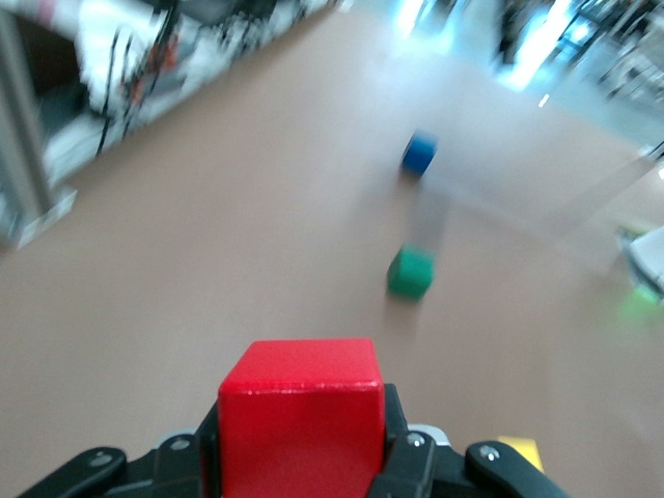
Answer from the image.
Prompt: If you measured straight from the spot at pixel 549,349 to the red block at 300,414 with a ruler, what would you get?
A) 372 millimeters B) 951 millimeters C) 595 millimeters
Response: C

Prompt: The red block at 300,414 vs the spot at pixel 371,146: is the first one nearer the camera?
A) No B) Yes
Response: B

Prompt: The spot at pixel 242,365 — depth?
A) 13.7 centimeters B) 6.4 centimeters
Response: A

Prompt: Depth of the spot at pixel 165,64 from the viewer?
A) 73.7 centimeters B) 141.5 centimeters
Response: A

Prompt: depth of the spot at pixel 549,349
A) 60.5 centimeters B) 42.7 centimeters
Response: A

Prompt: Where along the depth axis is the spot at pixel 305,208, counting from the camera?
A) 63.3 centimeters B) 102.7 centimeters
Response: A

